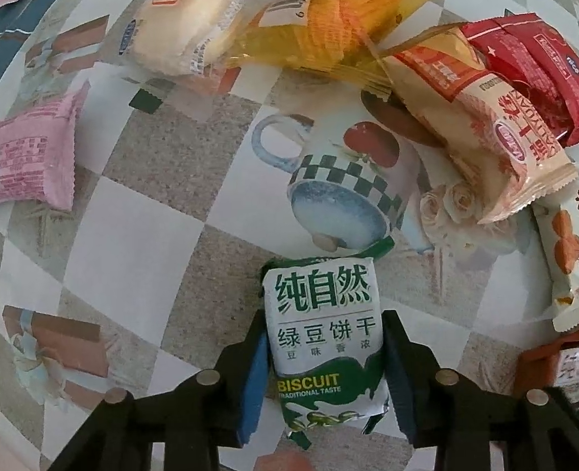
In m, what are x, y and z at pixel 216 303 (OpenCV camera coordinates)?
(-0.031, 0.029, 0.130)

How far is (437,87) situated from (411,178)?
44mm

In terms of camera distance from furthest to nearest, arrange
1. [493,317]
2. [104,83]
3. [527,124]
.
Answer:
[104,83] → [493,317] → [527,124]

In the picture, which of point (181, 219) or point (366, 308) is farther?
point (181, 219)

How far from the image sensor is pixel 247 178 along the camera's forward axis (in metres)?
0.135

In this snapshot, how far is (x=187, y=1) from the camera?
102mm

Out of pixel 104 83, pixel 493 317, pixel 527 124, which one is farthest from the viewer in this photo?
pixel 104 83

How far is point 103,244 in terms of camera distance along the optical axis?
13.5 cm

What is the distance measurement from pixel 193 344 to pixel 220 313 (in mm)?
20

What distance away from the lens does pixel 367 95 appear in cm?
13.9

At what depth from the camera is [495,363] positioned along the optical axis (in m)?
0.122

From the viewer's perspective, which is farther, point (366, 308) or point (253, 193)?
point (253, 193)

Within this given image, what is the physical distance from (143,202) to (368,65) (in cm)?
12.1

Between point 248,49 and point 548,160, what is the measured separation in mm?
141

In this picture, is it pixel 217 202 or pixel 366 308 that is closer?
pixel 366 308

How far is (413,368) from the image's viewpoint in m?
0.079

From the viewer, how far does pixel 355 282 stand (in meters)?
0.105

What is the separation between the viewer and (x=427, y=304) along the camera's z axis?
0.127 metres

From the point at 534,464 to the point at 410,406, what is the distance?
0.037m

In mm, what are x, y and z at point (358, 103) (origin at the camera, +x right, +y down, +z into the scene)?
(32, -63, 138)

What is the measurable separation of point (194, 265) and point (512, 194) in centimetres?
13.5

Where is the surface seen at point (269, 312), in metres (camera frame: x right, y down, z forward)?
(-0.007, 0.026, 0.106)

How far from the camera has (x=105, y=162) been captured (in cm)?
13.9
